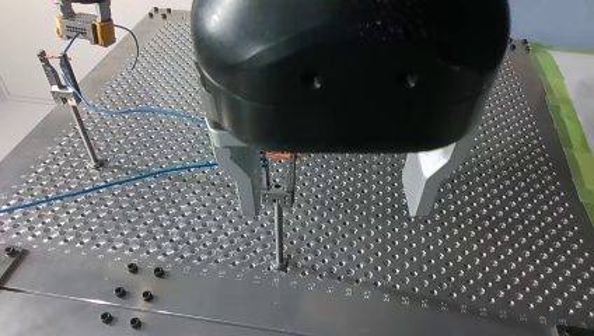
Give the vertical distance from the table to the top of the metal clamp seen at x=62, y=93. approximately 12.7 cm
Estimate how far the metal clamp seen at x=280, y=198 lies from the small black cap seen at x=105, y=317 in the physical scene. approximately 22.0 cm
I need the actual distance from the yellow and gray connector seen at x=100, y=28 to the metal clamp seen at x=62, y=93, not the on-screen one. approximately 9.0 cm
